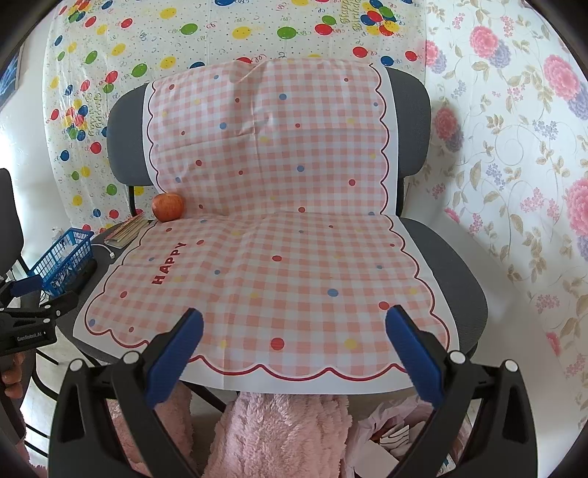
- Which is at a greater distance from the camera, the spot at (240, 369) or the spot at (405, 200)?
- the spot at (405, 200)
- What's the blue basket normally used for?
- Holding or carrying small items
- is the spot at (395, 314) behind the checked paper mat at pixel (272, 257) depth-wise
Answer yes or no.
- no
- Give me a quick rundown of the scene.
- A pink checked cover with a wavy red border is spread over a dark surface and up its backrest, with a rounded orange-red object near the back left. A blue basket sits off to the left, and fluffy pink fabric is visible underneath. Behind are a sheet with colourful dots and a floral-patterned one.
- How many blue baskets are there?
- Just one
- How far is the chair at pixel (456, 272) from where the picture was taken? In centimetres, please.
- about 31.5 centimeters
